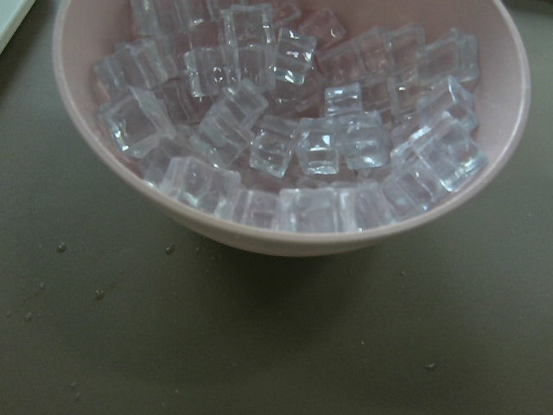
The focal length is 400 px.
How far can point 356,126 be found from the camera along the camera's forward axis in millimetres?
217

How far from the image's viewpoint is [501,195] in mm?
258

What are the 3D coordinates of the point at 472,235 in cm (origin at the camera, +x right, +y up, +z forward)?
(11.8, -1.6, 24.4)

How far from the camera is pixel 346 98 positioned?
0.226m

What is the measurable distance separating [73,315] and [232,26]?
0.175m

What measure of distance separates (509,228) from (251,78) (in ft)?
0.591

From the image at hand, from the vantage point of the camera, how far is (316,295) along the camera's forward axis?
22.0cm

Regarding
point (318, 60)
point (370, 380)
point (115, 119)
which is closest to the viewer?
point (115, 119)

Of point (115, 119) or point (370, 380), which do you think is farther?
point (370, 380)

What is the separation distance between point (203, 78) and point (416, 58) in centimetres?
11.6

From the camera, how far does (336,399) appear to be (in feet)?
0.650

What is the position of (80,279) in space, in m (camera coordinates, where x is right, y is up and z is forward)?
(-0.105, -0.037, 0.215)

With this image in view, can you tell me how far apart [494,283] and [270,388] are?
0.461ft

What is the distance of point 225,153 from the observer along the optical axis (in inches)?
7.99

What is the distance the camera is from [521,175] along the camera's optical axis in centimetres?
26.7

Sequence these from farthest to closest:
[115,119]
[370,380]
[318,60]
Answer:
[318,60] → [370,380] → [115,119]

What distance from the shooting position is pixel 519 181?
0.265 meters

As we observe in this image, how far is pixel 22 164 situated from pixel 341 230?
0.202 m

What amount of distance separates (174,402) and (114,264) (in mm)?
79

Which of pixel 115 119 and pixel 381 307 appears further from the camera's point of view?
pixel 381 307

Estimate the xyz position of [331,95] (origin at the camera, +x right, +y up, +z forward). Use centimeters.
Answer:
(3.1, 6.5, 22.7)

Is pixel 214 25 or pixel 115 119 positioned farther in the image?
pixel 214 25

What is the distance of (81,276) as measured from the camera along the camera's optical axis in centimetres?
21.6
